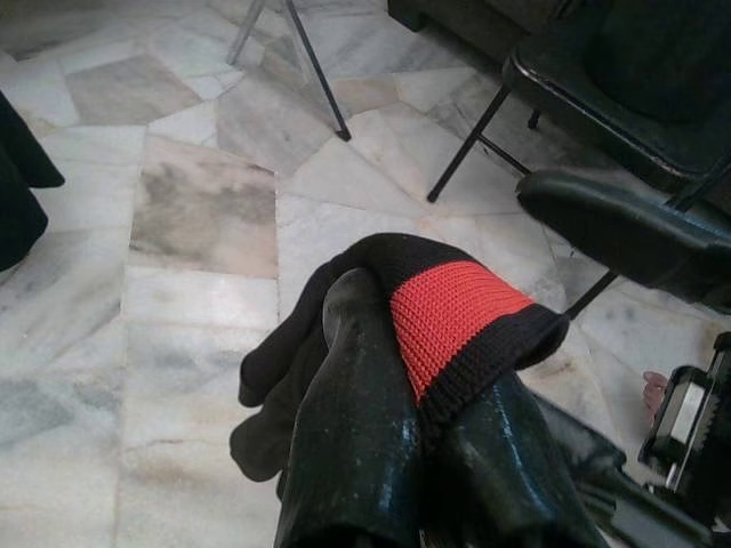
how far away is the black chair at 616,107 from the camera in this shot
Its depth is about 28.8 inches.
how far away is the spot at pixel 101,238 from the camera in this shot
Its depth is about 36.7 inches.
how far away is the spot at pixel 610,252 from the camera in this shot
Its depth is about 5.9 inches.
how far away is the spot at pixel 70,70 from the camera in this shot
Its depth is about 45.1 inches.
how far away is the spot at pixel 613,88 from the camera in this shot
Its depth is about 28.8 inches.
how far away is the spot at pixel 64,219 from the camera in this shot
Its depth is about 37.1 inches.
